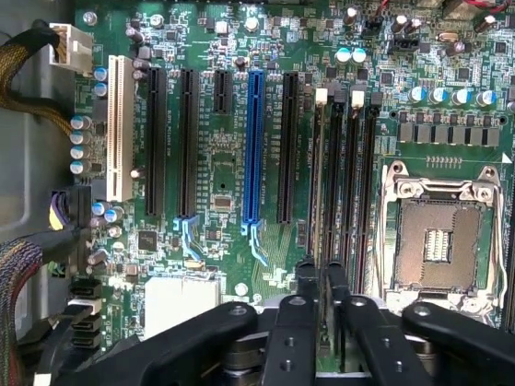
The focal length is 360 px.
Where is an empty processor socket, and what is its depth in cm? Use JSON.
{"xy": [443, 239], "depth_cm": 22.2}
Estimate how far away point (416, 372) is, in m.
0.072
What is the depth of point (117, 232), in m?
0.230
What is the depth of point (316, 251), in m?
0.224
